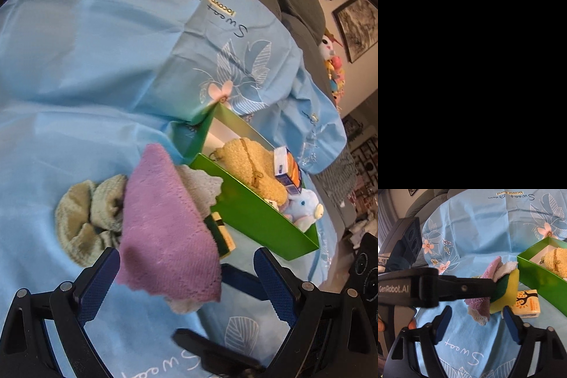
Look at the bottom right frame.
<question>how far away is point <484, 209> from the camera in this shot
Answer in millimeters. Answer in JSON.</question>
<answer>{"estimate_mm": 240}</answer>
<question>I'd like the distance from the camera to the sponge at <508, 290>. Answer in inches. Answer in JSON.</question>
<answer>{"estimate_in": 4.8}</answer>
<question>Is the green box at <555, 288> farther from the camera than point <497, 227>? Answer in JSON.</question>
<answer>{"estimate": false}</answer>
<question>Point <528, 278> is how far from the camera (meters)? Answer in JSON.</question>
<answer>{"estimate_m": 0.163}</answer>
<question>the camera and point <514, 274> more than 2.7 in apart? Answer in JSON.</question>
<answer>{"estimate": true}</answer>
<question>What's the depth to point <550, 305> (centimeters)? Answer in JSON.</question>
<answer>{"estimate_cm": 12.4}</answer>
